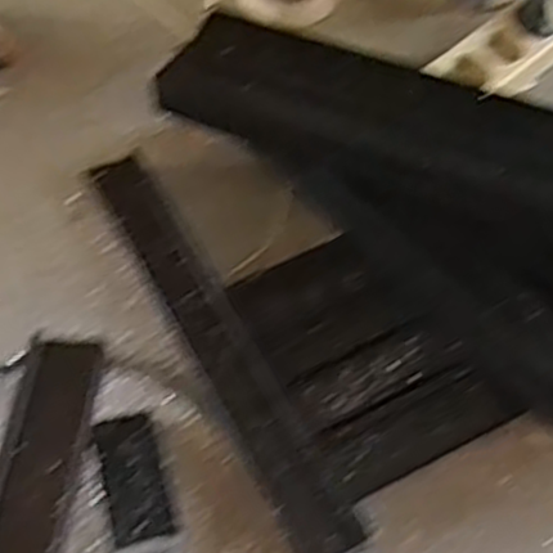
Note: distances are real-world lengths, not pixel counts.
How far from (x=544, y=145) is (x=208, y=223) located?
257 mm

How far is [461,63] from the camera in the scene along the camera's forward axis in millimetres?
789

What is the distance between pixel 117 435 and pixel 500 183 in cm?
30.8

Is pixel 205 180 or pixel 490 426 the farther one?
pixel 205 180

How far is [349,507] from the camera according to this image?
59.8 cm

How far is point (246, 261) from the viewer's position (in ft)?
2.36

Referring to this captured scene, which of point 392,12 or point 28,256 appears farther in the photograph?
point 392,12

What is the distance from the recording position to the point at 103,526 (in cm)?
61.1

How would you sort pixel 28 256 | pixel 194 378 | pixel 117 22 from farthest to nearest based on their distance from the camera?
pixel 117 22
pixel 28 256
pixel 194 378

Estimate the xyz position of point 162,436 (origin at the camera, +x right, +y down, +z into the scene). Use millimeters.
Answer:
(-75, 107, 652)

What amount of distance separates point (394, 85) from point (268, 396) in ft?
0.80

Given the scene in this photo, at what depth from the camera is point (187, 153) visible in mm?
778

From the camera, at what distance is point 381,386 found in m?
0.65

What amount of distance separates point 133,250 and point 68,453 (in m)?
0.20

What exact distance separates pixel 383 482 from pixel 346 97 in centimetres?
27.7

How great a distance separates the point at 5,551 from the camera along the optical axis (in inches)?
20.65

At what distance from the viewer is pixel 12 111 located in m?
0.83

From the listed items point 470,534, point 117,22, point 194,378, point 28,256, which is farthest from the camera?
point 117,22

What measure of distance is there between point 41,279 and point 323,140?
0.23m

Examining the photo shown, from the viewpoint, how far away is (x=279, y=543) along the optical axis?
60.0 centimetres

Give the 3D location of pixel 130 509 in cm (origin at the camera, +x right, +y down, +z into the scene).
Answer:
(-9.0, 14.5, 60.8)

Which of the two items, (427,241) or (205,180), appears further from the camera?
(205,180)

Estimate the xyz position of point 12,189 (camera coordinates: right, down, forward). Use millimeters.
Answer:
(-206, -68, 789)
